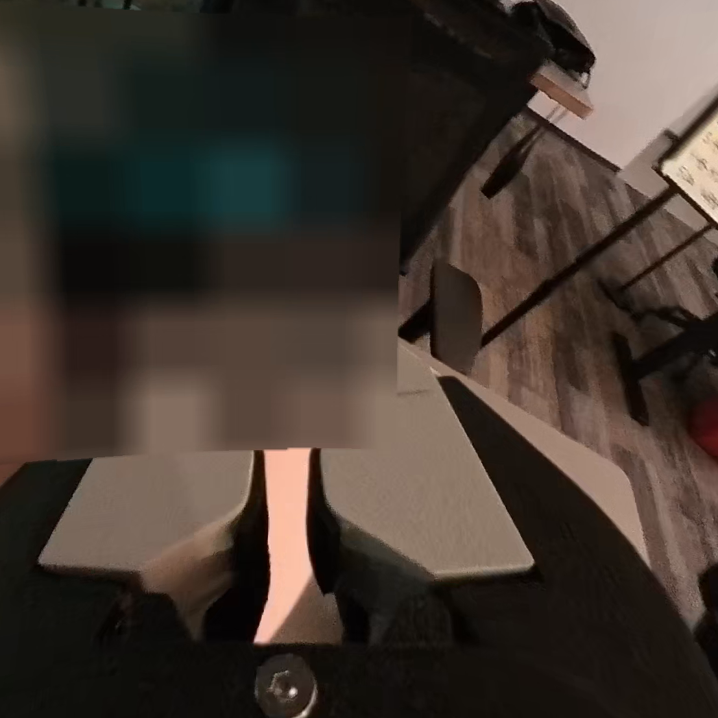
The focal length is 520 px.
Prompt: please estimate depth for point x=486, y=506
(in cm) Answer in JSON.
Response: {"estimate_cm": 7.7}

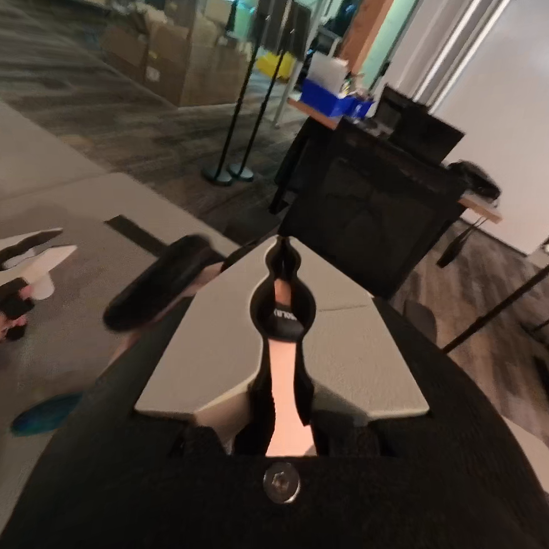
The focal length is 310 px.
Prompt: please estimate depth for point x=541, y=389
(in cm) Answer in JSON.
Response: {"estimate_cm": 207.4}

